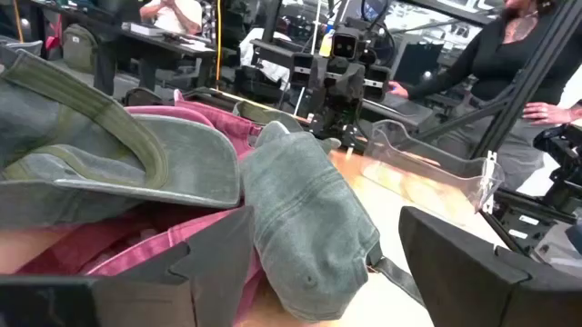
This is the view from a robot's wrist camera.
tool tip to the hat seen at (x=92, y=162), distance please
It measures 28.8cm.
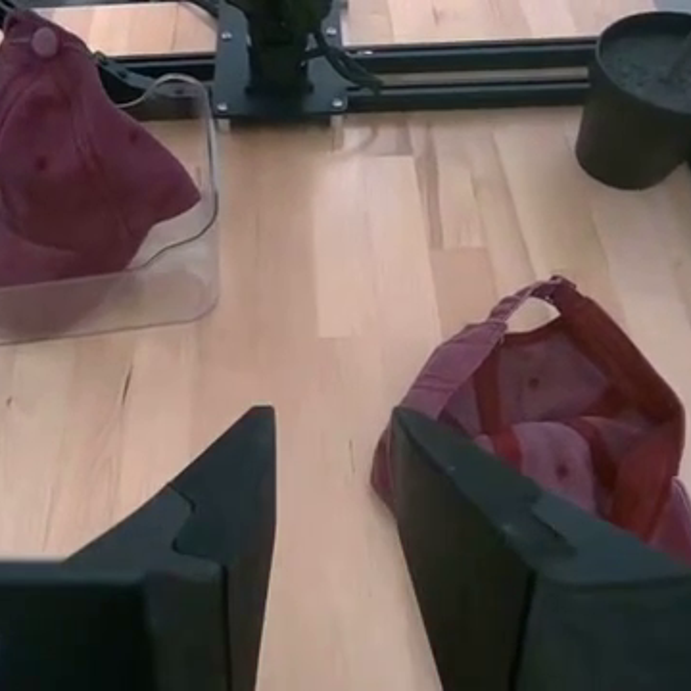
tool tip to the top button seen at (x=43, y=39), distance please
It measures 37.2cm.
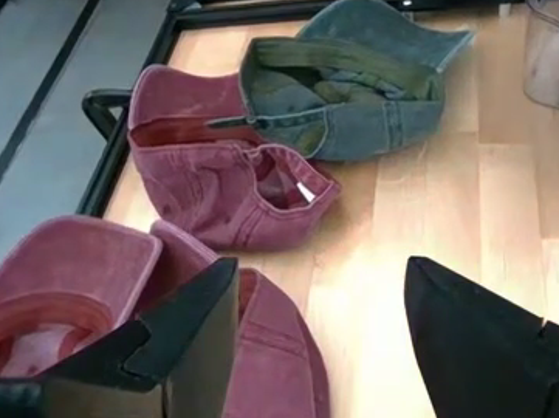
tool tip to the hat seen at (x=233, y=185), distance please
It measures 37.5cm.
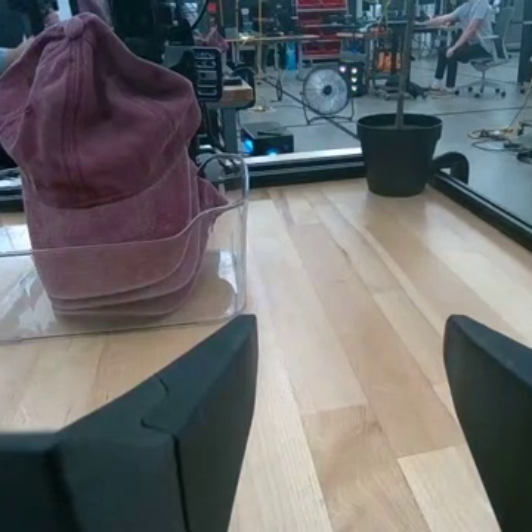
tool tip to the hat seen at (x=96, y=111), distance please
It measures 34.1cm.
